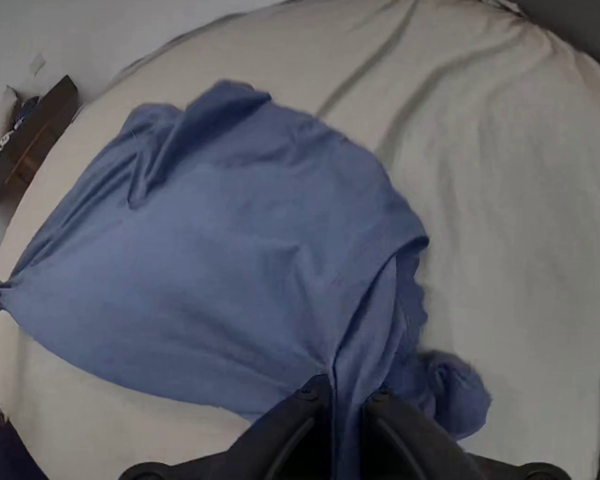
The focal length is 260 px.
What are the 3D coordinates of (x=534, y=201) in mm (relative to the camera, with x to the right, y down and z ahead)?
(183, -37, 152)

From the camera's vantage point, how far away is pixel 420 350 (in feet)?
0.421

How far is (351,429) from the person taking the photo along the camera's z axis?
80 mm

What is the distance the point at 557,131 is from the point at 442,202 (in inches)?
7.96

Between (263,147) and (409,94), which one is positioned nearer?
(263,147)

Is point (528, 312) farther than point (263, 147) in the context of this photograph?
No

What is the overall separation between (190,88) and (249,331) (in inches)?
18.95

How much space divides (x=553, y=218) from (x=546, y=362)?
0.376ft

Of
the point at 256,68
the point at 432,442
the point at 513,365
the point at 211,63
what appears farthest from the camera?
the point at 211,63

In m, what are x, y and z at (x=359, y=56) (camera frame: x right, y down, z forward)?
(0.076, -0.278, 0.330)

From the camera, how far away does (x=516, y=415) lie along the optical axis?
9.1cm

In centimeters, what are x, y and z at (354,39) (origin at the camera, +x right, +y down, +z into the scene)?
(7.9, -36.1, 38.0)

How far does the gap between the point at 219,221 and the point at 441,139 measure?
198 mm

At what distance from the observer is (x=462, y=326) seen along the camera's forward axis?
0.420 ft

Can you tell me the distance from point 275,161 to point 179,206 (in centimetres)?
8.5

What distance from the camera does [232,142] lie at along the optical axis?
22.6cm

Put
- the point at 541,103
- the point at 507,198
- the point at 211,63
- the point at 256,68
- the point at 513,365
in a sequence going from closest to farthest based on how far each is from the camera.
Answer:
the point at 513,365, the point at 507,198, the point at 541,103, the point at 256,68, the point at 211,63

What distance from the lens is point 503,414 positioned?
0.311 feet

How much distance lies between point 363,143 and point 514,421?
239mm

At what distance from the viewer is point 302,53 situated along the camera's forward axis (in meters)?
0.383

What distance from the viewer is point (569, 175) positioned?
0.499 feet

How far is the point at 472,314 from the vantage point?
0.129 metres

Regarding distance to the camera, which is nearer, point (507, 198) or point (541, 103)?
point (507, 198)
